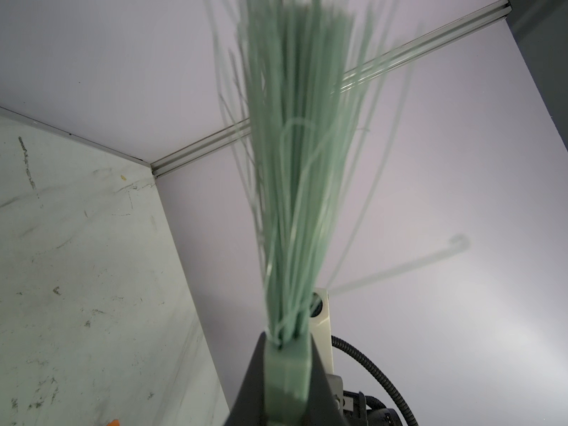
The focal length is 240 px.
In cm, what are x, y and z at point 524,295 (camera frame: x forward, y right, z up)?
(55.3, 56.0, -18.0)

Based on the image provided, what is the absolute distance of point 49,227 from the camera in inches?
12.54

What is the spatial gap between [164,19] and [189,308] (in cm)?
50.3

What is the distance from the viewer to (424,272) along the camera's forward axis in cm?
58.3

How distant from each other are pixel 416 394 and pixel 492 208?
0.46 metres

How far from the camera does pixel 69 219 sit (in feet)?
1.15

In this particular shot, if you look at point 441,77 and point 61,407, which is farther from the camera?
point 441,77

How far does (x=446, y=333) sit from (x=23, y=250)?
78.5 cm

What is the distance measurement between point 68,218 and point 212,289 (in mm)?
367

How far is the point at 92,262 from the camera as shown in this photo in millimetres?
359

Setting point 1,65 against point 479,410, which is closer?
point 1,65

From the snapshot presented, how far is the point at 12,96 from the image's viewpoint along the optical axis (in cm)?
32.5

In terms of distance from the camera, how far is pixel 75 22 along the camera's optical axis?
10.92 inches

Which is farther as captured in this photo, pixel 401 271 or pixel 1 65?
pixel 401 271

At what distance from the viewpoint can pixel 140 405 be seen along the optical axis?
0.35m

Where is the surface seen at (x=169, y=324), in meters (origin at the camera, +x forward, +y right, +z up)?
(0.470, -0.221, -0.201)

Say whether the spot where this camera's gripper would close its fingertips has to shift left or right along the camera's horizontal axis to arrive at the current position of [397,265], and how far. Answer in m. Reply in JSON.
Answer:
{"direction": "right", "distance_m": 0.280}

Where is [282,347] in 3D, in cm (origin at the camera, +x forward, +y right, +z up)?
(6.3, 0.0, -3.3)

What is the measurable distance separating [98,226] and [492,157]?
0.83 meters

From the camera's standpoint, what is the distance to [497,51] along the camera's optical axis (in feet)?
1.87

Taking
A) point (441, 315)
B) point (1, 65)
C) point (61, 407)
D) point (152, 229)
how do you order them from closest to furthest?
point (61, 407), point (1, 65), point (152, 229), point (441, 315)

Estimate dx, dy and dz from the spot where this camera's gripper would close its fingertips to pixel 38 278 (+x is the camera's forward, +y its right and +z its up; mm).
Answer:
(193, -290, -22)

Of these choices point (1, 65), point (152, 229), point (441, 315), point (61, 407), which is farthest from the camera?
point (441, 315)

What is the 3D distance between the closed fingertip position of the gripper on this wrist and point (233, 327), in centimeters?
60.1

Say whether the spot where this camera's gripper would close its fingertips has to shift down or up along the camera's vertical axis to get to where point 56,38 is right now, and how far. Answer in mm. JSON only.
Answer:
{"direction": "up", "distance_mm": 244}

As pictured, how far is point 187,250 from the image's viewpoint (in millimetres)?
658

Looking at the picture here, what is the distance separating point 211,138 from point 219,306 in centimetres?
41.5
